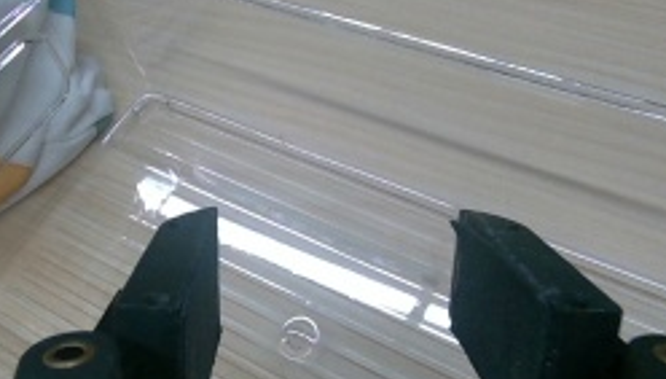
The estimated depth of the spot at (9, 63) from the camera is 21.9 cm.
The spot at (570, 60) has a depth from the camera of 27.6 cm.
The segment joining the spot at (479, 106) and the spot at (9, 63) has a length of 19.5 cm.
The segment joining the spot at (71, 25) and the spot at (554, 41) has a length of 22.3 cm.
